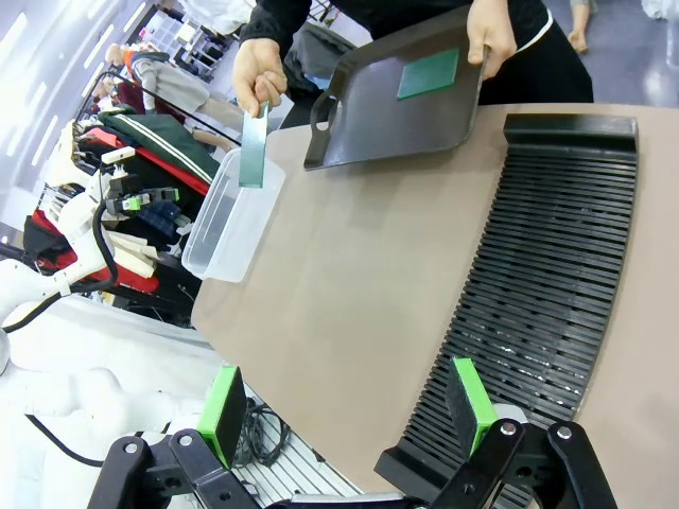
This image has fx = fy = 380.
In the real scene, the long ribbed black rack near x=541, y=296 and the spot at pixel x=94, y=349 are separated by seventy-seven inches, point to point.
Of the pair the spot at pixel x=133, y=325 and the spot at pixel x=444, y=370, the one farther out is the spot at pixel x=133, y=325.
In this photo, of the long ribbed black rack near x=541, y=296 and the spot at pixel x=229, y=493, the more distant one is the long ribbed black rack near x=541, y=296.
